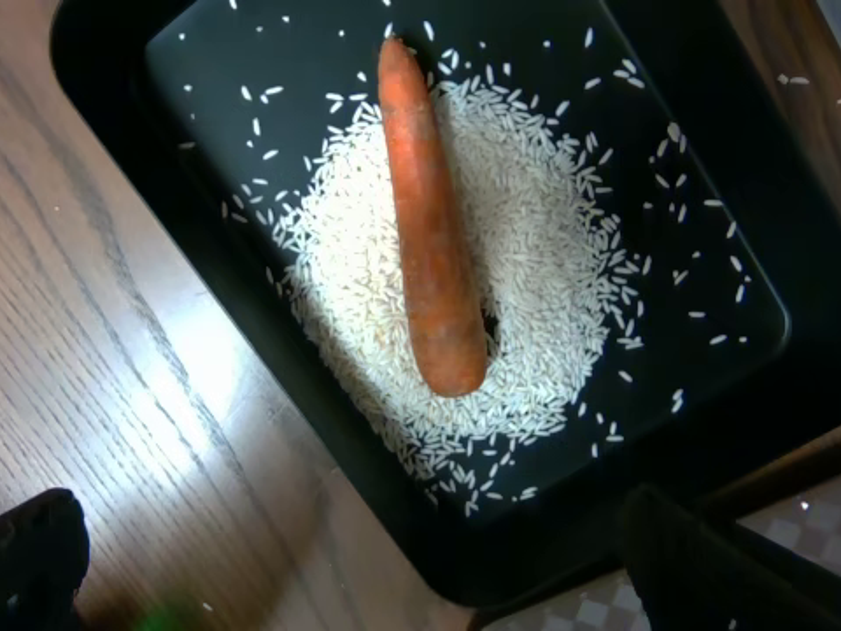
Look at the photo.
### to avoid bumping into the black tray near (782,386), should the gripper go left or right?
left

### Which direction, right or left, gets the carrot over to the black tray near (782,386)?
right

